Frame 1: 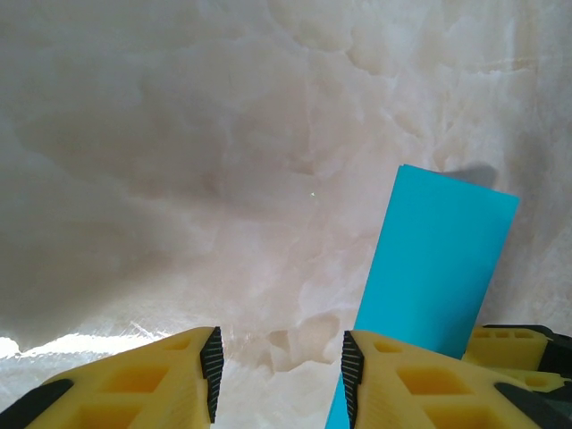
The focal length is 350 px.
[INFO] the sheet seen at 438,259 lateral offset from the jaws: right: 8.5 cm
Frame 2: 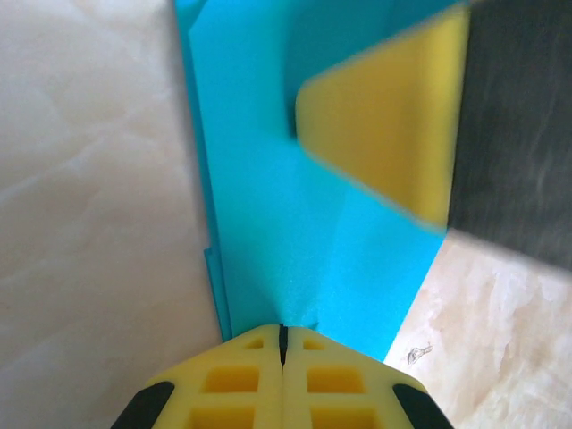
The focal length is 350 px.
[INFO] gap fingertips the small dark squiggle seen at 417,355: 6.7 cm
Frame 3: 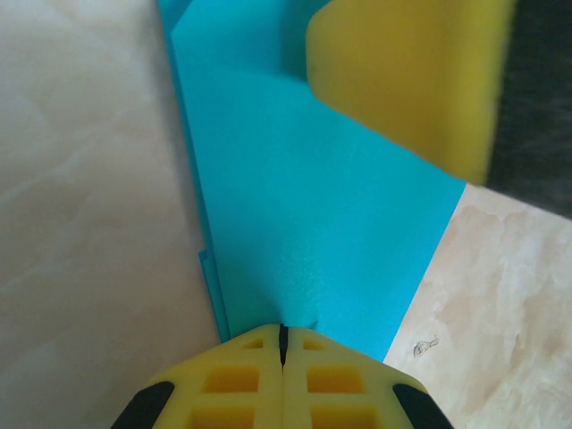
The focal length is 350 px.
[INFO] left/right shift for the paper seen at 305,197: right: 0.5 cm
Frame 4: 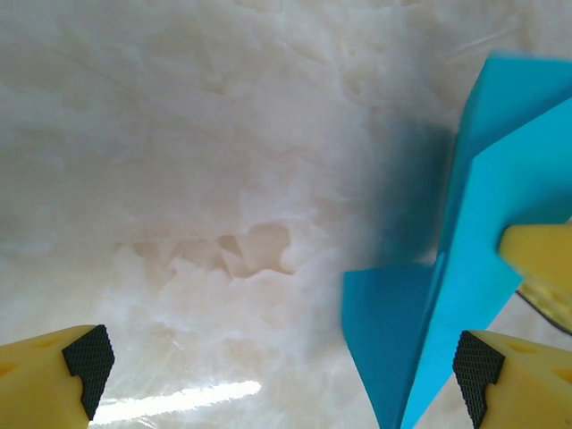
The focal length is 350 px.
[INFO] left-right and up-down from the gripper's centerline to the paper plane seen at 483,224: right: 8.9 cm; up: 0.1 cm
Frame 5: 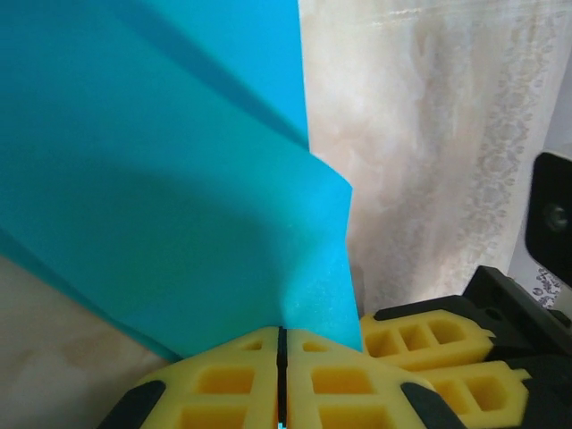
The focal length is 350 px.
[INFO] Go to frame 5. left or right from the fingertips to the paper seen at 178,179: left
